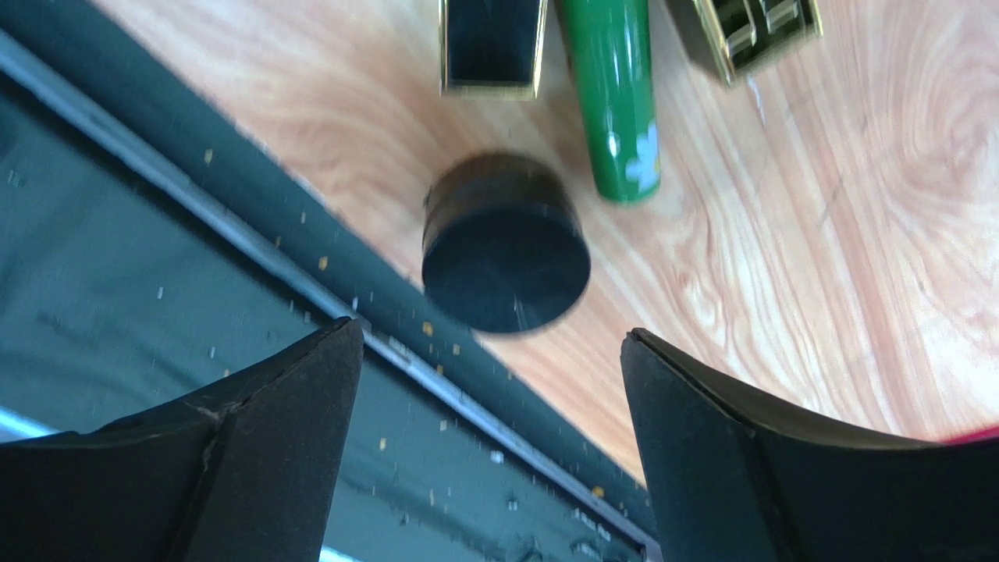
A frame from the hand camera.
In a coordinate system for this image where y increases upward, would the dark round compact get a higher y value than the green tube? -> no
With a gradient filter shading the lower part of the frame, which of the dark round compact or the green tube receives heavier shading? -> the dark round compact
